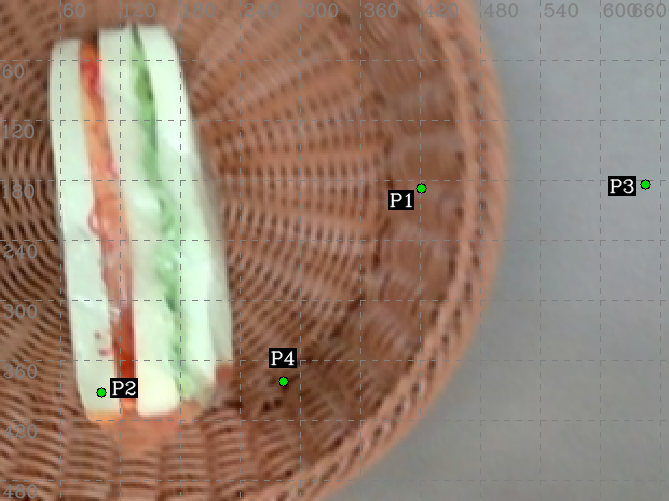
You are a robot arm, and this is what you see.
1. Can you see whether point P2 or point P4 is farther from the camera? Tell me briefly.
Looks like point P4.
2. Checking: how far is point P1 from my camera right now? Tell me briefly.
Approximately 34.7 cm.
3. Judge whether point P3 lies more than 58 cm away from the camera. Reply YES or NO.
NO
